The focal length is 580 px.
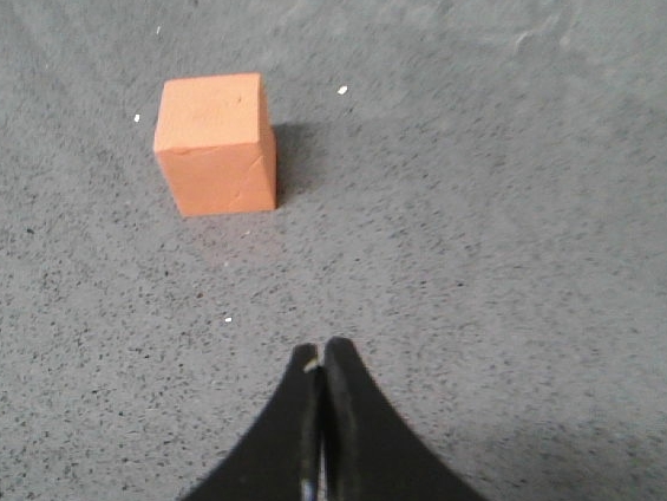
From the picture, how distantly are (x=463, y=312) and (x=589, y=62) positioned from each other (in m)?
0.235

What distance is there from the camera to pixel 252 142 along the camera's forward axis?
318 millimetres

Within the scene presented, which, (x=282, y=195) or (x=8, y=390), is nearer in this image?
(x=8, y=390)

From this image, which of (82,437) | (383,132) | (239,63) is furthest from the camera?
(239,63)

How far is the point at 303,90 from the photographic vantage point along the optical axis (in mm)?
429

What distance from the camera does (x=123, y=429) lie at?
295 millimetres

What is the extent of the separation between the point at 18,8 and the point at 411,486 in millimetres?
588

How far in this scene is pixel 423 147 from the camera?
39.1 centimetres

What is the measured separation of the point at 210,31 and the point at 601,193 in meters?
0.326

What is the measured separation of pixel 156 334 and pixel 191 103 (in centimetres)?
13.5

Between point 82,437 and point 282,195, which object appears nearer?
point 82,437

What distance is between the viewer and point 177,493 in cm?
27.7

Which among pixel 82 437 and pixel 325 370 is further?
pixel 82 437

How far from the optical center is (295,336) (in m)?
0.318

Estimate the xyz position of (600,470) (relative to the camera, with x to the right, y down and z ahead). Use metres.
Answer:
(0.121, 0.100, 0.274)

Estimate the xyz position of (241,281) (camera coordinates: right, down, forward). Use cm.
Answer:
(-5.4, 1.8, 33.9)

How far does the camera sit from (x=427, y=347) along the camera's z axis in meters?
0.310

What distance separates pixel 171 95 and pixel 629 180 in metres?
0.285

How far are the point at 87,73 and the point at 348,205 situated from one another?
0.819 feet

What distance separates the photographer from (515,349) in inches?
12.12

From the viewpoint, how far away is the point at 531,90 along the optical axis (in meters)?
0.415

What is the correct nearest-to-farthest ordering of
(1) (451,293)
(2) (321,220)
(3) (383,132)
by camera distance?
(1) (451,293) < (2) (321,220) < (3) (383,132)

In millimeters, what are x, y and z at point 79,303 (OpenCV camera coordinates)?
(-147, 30, 337)
